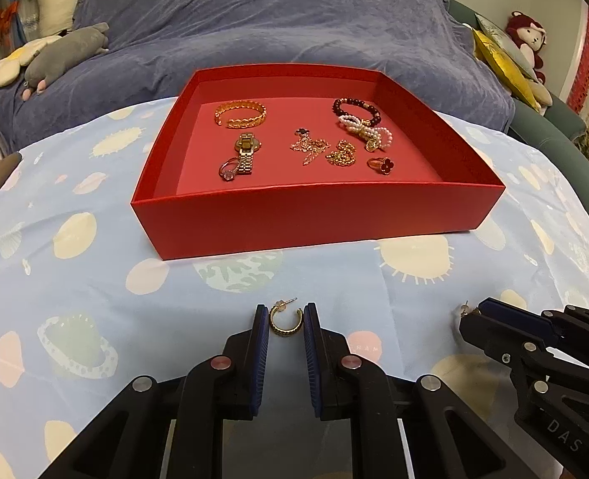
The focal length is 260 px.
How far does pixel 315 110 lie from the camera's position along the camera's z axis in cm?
27.9

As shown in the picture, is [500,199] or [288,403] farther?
[500,199]

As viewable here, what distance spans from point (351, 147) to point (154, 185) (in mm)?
174

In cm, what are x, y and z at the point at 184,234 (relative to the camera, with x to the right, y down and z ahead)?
(-5.8, -0.3, 12.9)

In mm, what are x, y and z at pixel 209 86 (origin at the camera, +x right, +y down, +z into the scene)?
(-102, -188, 265)

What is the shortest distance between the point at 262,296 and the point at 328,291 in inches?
1.44

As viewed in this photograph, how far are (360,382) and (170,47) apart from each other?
3.154ft

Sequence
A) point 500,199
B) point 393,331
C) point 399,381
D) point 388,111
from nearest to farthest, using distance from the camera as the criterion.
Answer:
point 399,381, point 393,331, point 500,199, point 388,111

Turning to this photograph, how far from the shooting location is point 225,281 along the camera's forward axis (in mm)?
138

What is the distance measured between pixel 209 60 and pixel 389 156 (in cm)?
63.2

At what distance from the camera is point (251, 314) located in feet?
0.42

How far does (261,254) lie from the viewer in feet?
0.49

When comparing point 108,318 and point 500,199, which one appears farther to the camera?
point 500,199

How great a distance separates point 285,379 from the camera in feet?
0.36

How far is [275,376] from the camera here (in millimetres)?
110

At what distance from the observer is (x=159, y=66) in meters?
0.55

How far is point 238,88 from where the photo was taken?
276 mm

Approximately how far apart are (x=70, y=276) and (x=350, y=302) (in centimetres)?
18.4

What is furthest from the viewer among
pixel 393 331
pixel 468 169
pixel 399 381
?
pixel 468 169

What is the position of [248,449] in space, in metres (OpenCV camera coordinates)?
(-0.020, 0.093, 0.086)

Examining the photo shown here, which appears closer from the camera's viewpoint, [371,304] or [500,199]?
[371,304]

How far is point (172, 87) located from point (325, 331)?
2.546ft

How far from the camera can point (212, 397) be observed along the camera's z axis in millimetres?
57
